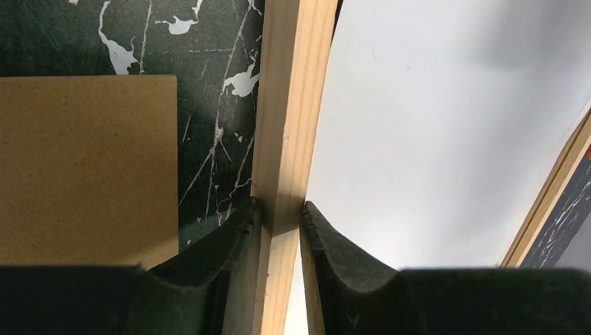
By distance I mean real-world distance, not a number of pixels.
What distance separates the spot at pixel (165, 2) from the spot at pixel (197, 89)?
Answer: 0.028 meters
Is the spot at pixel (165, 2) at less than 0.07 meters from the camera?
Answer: nope
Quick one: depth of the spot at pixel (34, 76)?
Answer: 0.091 meters
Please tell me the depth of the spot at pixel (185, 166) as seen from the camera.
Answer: 0.130 meters
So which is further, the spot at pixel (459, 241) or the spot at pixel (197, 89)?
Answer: the spot at pixel (459, 241)
